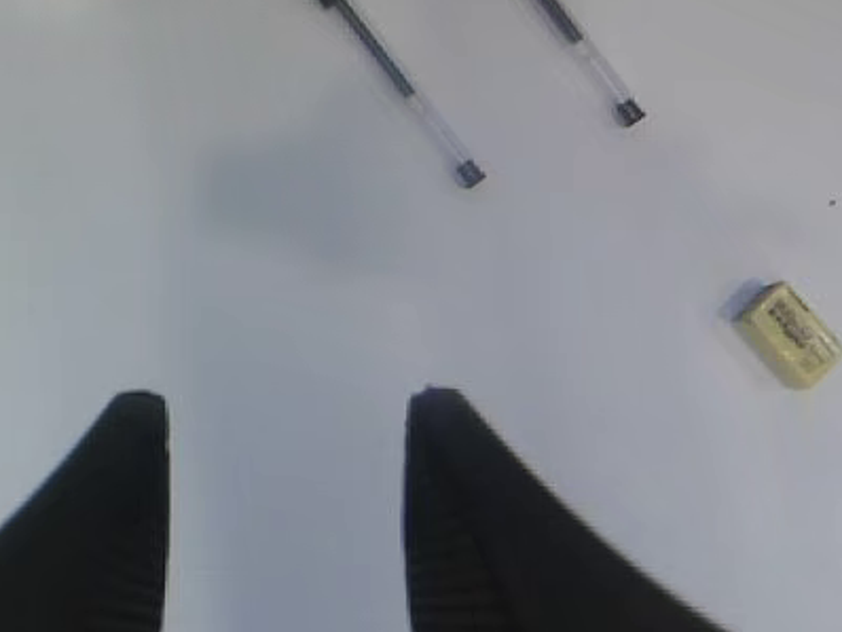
If the yellow eraser were moved across to the opposite side of the gripper, which way would it go in the image, right or left? left
As a diptych made by cutting this image in two, which panel omits the yellow eraser, right or left? left
